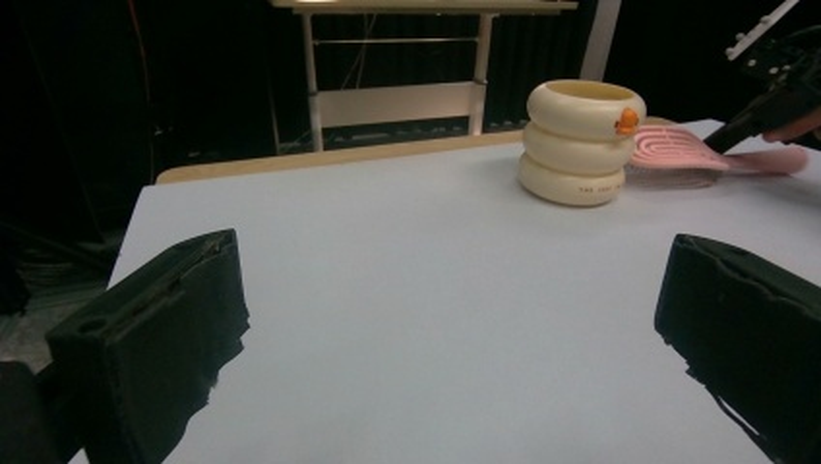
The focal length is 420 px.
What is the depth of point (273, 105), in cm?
173.9
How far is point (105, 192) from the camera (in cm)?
135.1
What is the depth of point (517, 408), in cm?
21.1
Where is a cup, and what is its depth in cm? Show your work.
Position in the image: (583, 142)
Edge pixels: (522, 135), (633, 151)
Apparent size = √((633 − 522)² + (151 − 135)²) = 112 px
Actual size ≈ 9.9 cm
Depth = focal length × actual size / apparent size = 420 × 9.9 / 112 = 37.1 cm
